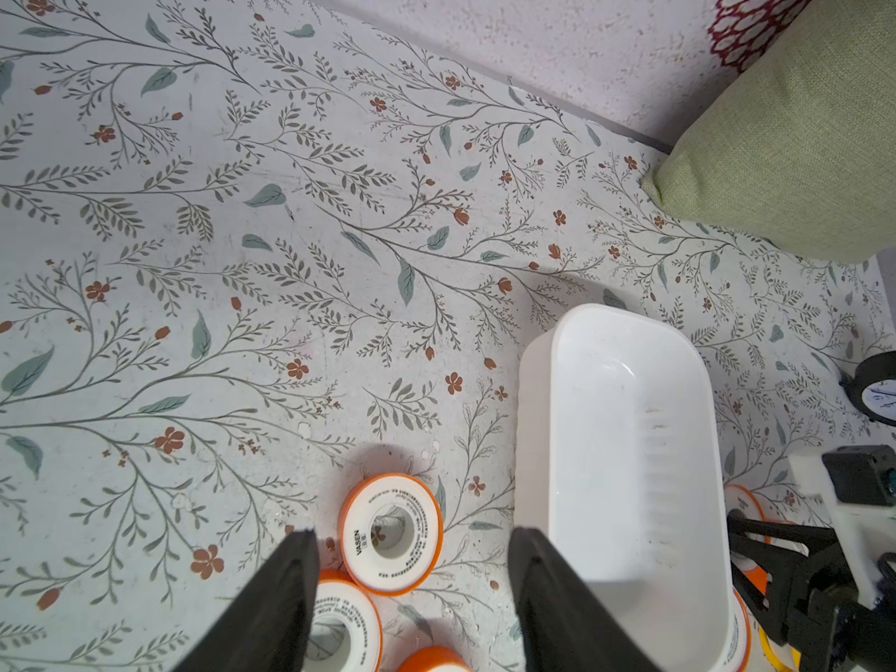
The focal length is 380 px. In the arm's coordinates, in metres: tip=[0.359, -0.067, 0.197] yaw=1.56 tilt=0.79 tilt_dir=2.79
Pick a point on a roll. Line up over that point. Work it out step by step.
Roll: at (391, 515)
Going straight down, the gripper lands at: (338, 482)
Gap right in the picture ≈ 0.039 m
Gap up in the picture ≈ -0.023 m
Picture right, in the arm's axes = (cos(yaw), sin(yaw)) = (cos(1.56), sin(1.56)) = (0.011, 1.000)
Picture up, in the arm's axes = (-sin(yaw), cos(yaw)) = (-1.000, 0.011)
Move = gap right * picture right + gap up * picture up = 0.039 * (0.011, 1.000) + (-0.023) * (-1.000, 0.011) = (0.023, 0.039) m
Goal = tip + move = (0.359, -0.067) + (0.023, 0.039) = (0.382, -0.028) m
Length of the move = sqrt(0.023^2 + 0.039^2) = 0.045 m
Lined up already (within 0.02 m)? 0.045 >= 0.02, so no
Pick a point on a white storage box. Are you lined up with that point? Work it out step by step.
White storage box: at (617, 490)
Going straight down, the gripper lands at: (338, 482)
Gap right in the picture ≈ 0.242 m
Gap up in the picture ≈ -0.013 m
Picture right, in the arm's axes = (cos(yaw), sin(yaw)) = (cos(1.56), sin(1.56)) = (0.011, 1.000)
Picture up, in the arm's axes = (-sin(yaw), cos(yaw)) = (-1.000, 0.011)
Move = gap right * picture right + gap up * picture up = 0.242 * (0.011, 1.000) + (-0.013) * (-1.000, 0.011) = (0.016, 0.242) m
Goal = tip + move = (0.359, -0.067) + (0.016, 0.242) = (0.375, 0.175) m
Length of the move = sqrt(0.016^2 + 0.242^2) = 0.243 m
Lined up (within 0.02 m)? 0.243 >= 0.02, so no
